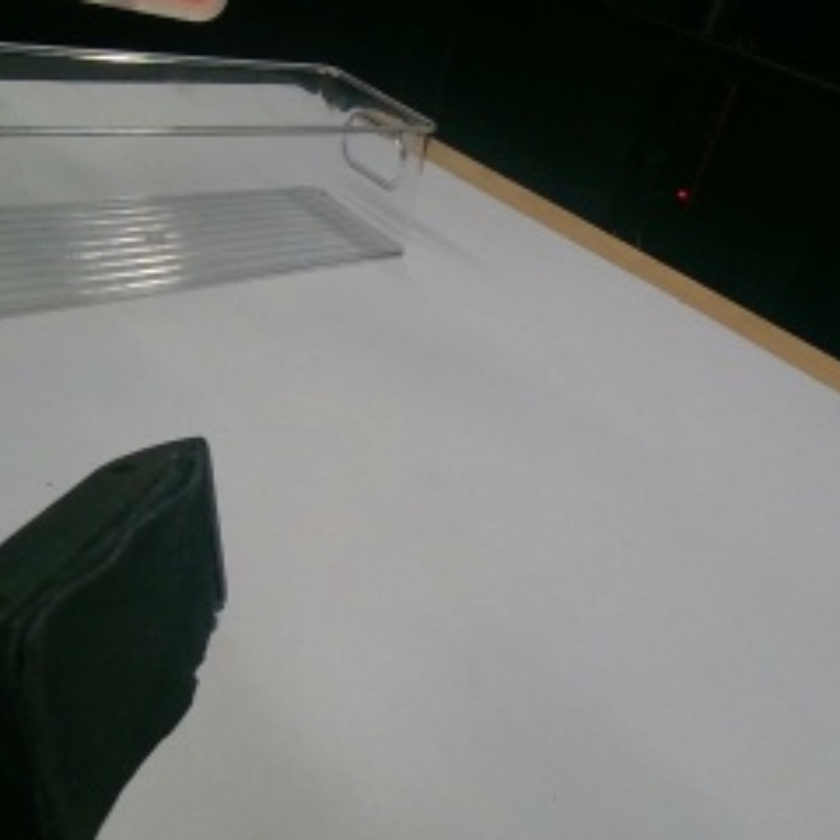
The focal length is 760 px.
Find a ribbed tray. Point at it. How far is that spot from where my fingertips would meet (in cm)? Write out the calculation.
Where the fingertips would meet: pixel (551, 478), depth ≈ 11.2 cm
Ribbed tray: pixel (5, 260), depth ≈ 30.1 cm
Ahead = object depth - fingertip depth = 30.1 - 11.2 = 18.9 cm
Right of the fingertips ≈ -20.3 cm
Down from the fingertips ≈ -7.3 cm
Total distance = sqrt(ahead^2 + right^2 + down^2) = sqrt(18.9^2 + (-20.3)^2 + (-7.3)^2) = 28.7 cm
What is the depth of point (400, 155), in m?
0.405
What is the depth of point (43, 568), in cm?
6.4
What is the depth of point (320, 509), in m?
0.253
